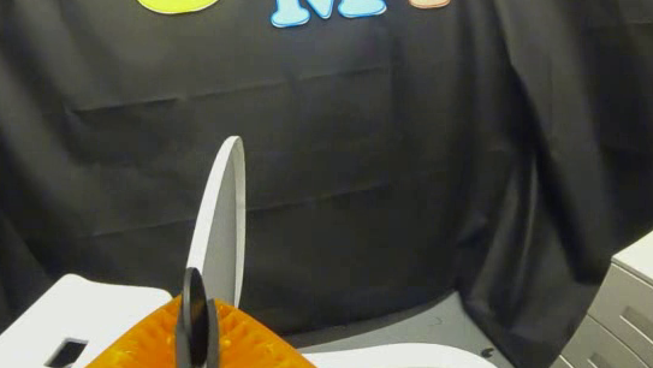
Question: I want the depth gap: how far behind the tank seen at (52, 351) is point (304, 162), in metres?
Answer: roughly 0.85 meters

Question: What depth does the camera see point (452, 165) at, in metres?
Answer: roughly 1.36 meters

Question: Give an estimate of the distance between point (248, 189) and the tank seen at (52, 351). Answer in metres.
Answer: roughly 0.84 meters

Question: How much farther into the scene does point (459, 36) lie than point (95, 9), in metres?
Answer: roughly 0.40 meters

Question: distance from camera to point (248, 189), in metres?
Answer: roughly 1.14 meters

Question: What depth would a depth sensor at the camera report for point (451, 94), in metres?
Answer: roughly 1.30 meters

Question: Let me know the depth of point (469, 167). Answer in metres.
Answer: roughly 1.38 meters

